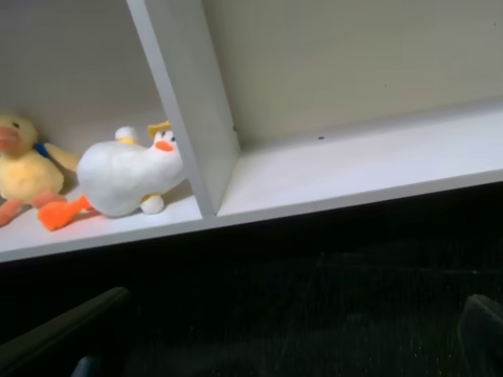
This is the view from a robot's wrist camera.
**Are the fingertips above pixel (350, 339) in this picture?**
Yes

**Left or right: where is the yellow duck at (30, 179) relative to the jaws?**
Left

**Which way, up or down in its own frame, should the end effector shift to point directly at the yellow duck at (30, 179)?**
Down

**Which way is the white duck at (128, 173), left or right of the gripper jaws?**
Left

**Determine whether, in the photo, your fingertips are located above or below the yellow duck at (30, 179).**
Below

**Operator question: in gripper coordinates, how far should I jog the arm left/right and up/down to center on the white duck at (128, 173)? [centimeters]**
16.3 centimeters left; 6.2 centimeters down

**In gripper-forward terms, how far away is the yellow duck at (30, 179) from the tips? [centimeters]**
27.5 centimeters

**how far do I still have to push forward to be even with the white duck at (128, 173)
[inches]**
8.4 inches

